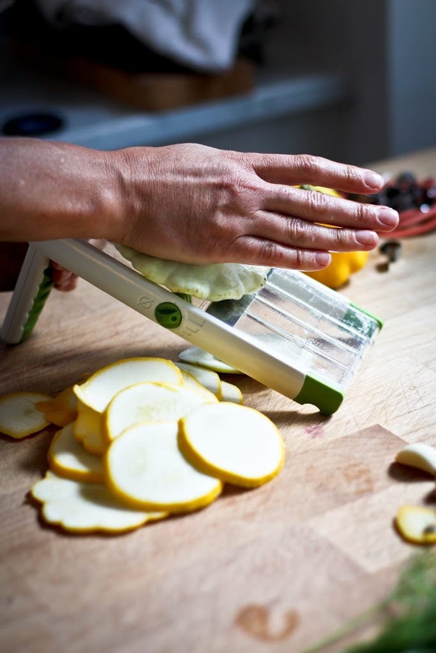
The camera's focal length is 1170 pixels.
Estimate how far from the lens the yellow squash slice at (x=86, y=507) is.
64.1 centimeters
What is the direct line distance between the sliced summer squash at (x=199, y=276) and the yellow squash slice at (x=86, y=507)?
16.7 centimeters
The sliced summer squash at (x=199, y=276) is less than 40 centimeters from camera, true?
No
